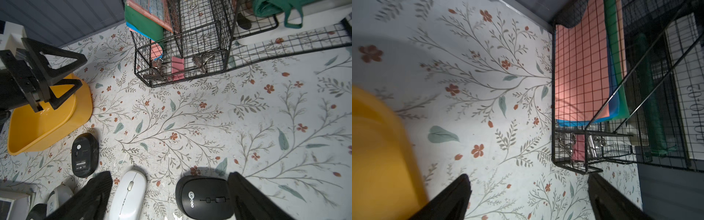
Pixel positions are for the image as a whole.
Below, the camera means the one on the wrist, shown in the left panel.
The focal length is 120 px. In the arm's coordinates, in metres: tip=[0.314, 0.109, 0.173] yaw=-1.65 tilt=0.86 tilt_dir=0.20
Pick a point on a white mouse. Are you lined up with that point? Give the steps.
White mouse: pixel (129, 194)
Spot straight below the gripper: (196, 165)
Gap right in the image ~ -0.132 m
Gap up in the image ~ -0.052 m
Image right, in the arm's axes = (cos(yaw), sin(yaw)) = (cos(-1.65), sin(-1.65)) = (-0.079, -0.997)
Image up, in the arm's axes = (-sin(yaw), cos(yaw)) = (0.997, -0.079)
Move = gap right * image right + gap up * image up = -0.132 * (-0.079, -0.997) + (-0.052) * (0.997, -0.079) = (-0.041, 0.136) m
Target = tip + move = (0.314, 0.109) + (-0.041, 0.136) = (0.273, 0.245) m
Length of the move = sqrt((-0.041)**2 + 0.136**2) = 0.142 m
Lined up (within 0.02 m)? 0.142 >= 0.02, so no
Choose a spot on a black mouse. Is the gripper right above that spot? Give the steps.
Black mouse: pixel (204, 195)
Spot straight below the gripper: (196, 165)
Gap right in the image ~ 0.013 m
Gap up in the image ~ -0.041 m
Image right, in the arm's axes = (cos(yaw), sin(yaw)) = (cos(-1.65), sin(-1.65)) = (-0.079, -0.997)
Image up, in the arm's axes = (-sin(yaw), cos(yaw)) = (0.997, -0.079)
Move = gap right * image right + gap up * image up = 0.013 * (-0.079, -0.997) + (-0.041) * (0.997, -0.079) = (-0.042, -0.010) m
Target = tip + move = (0.314, 0.109) + (-0.042, -0.010) = (0.272, 0.099) m
Length of the move = sqrt((-0.042)**2 + (-0.010)**2) = 0.043 m
Lined up (within 0.02 m)? 0.043 >= 0.02, so no
